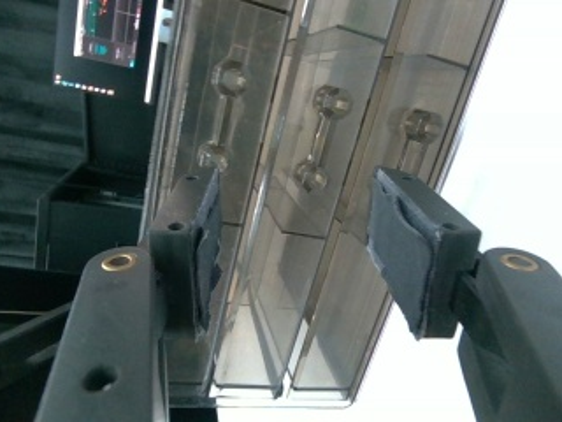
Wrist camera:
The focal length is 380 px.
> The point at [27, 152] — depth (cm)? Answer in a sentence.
The point at [27, 152] sits 169 cm from the camera.
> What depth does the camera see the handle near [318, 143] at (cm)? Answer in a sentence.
Seen from the camera, the handle near [318, 143] lies at a depth of 13 cm.
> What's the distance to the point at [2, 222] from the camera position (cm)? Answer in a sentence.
From the lens, the point at [2, 222] is about 175 cm away.
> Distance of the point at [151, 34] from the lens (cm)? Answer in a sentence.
In camera coordinates, the point at [151, 34] has a depth of 139 cm.
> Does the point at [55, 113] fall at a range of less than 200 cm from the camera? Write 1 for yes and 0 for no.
1
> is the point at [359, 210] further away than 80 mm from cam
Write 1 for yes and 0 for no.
1
